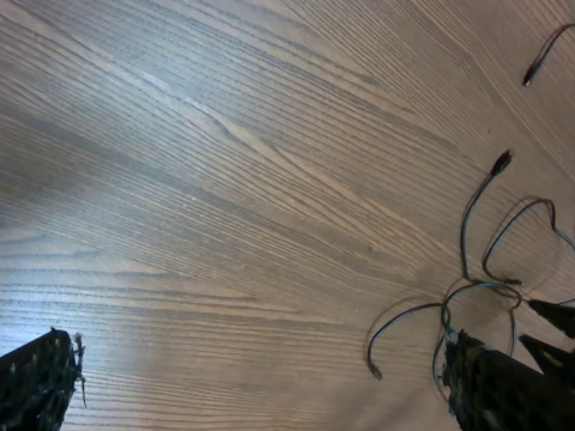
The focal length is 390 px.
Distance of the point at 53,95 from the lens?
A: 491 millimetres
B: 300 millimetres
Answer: B
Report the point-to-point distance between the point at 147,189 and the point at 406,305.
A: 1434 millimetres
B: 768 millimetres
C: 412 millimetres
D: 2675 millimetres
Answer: C
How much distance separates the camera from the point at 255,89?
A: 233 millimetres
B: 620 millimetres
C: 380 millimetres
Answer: C
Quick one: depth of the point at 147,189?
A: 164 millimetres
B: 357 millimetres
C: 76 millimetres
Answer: B
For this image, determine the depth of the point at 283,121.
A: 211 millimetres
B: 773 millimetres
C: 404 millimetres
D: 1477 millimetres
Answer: C
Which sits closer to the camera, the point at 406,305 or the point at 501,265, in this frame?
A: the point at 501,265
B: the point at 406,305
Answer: B
